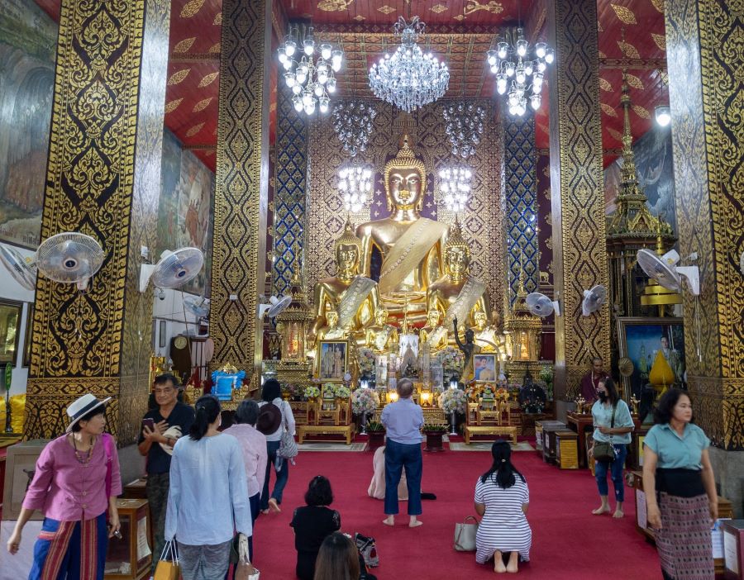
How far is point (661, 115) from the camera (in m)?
9.60
